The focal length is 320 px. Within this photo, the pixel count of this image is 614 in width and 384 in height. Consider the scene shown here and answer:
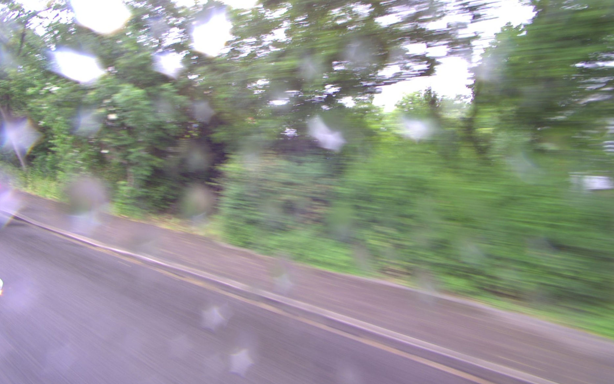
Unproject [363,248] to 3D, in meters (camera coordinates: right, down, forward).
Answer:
(1.15, 1.10, 6.55)

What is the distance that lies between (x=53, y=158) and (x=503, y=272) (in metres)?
18.2

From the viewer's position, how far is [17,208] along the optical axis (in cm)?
694

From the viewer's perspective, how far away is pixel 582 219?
177 inches

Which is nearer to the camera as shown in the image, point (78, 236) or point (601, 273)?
point (601, 273)

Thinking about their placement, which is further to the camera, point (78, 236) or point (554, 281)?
point (78, 236)

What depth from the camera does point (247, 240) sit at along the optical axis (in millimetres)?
7505

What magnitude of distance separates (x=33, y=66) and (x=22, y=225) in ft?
26.2

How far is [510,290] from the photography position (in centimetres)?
515

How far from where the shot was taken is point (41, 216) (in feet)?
28.8

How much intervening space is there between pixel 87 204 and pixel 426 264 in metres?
11.0

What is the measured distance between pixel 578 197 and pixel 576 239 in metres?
0.71

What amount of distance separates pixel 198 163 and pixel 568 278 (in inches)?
487

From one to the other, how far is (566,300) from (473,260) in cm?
147

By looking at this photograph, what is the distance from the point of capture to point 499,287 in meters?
5.14

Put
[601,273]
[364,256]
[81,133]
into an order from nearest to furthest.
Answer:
[601,273]
[364,256]
[81,133]

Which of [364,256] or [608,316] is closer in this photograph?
[608,316]

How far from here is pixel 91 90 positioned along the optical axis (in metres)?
10.4

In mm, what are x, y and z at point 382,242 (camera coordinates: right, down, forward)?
(1378, 884, 5868)

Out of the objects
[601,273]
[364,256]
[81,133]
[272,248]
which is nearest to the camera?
[601,273]

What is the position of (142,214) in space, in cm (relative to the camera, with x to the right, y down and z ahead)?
(-561, 73, 1101)

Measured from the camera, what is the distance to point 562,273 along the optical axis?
15.9ft

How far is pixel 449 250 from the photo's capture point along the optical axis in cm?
540
